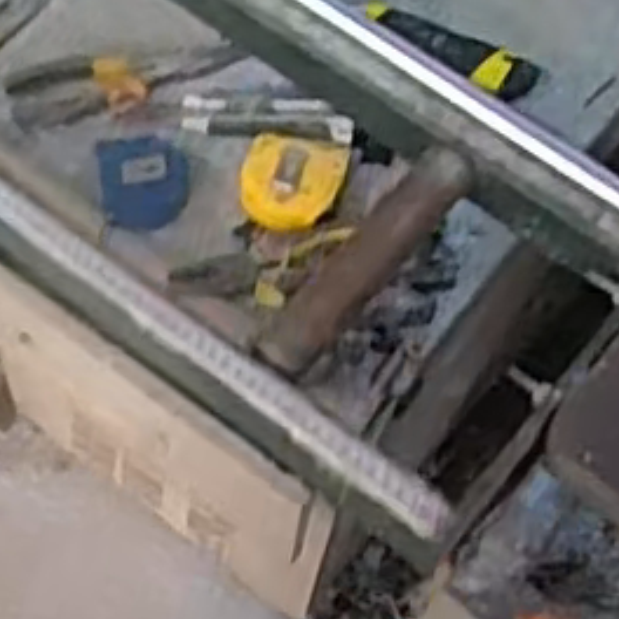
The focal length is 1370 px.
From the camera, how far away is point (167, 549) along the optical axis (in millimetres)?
1530

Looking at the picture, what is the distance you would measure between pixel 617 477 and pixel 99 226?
0.386 meters

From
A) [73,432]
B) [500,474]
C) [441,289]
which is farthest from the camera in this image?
[73,432]

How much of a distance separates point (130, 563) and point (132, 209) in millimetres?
670

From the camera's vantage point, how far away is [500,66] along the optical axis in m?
1.037

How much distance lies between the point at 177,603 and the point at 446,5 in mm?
752

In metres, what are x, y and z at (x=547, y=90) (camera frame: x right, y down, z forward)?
(0.177, -0.164, 1.056)

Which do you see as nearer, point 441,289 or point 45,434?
point 441,289

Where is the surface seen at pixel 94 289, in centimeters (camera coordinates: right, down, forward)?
(-13.5, -1.3, 85.5)

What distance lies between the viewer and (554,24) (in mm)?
1097

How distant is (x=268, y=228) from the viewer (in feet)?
3.170

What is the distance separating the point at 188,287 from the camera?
0.943 meters

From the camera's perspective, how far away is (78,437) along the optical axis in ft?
4.769

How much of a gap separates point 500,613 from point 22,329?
42.2cm

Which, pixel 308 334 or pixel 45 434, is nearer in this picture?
pixel 308 334

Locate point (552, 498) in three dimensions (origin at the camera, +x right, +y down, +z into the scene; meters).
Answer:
(0.155, 0.121, 0.896)

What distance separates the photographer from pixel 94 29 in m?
1.036

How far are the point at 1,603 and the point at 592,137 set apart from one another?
0.840 m

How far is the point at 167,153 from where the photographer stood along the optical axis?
0.978m

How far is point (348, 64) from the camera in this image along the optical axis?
95.0 cm

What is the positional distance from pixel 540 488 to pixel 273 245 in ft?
0.805

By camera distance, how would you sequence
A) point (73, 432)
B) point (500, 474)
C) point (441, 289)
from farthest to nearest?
1. point (73, 432)
2. point (441, 289)
3. point (500, 474)
